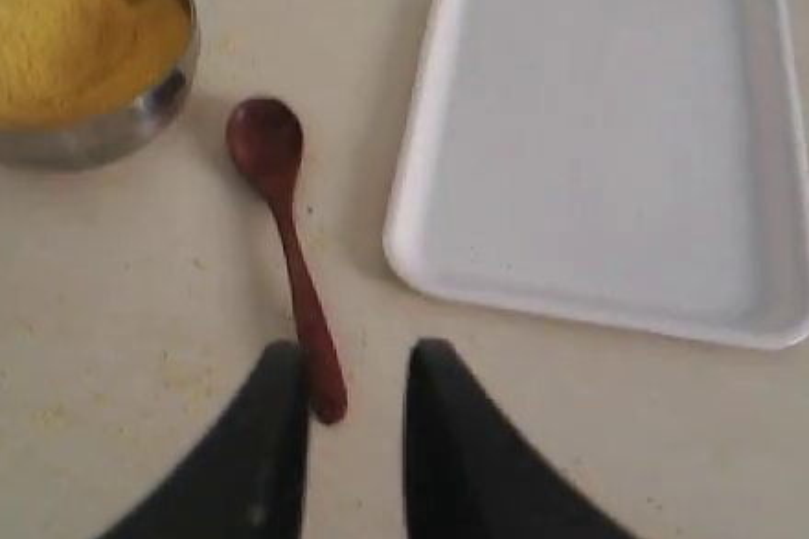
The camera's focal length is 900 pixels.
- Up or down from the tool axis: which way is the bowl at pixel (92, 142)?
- Down.
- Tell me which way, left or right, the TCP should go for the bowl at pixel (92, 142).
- Left.
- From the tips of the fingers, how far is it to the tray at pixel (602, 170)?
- 36.0 cm.
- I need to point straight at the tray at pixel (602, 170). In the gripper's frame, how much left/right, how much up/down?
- 12.5 cm to the right, 9.1 cm down.
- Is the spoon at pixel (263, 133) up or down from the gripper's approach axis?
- Down.
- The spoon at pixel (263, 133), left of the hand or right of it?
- Left.
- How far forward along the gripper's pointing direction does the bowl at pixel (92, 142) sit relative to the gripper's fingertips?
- 30.5 cm.
